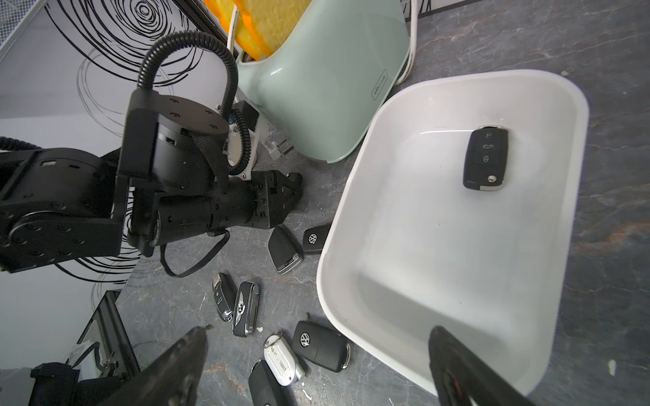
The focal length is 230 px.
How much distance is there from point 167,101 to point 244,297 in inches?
9.71

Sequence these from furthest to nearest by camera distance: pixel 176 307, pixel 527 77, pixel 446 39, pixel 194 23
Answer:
pixel 194 23
pixel 176 307
pixel 446 39
pixel 527 77

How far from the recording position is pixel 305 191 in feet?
1.20

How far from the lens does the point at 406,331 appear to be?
8.49 inches

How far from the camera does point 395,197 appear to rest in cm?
27.3

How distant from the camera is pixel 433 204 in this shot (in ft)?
0.81

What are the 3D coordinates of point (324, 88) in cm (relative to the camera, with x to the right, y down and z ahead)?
(0.7, -11.8, 25.4)

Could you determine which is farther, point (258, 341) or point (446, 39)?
point (446, 39)

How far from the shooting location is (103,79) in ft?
1.76

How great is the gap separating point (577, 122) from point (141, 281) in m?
0.75

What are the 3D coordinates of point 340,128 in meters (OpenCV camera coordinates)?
(0.029, -0.088, 0.292)

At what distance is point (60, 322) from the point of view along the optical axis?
56.0cm

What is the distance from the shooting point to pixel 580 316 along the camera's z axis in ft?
0.54

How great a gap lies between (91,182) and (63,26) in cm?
56.5

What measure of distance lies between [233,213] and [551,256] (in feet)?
0.87

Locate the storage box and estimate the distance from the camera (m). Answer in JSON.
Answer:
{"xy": [404, 246], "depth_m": 0.247}

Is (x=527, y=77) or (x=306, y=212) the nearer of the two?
(x=527, y=77)

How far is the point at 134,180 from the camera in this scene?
181 millimetres
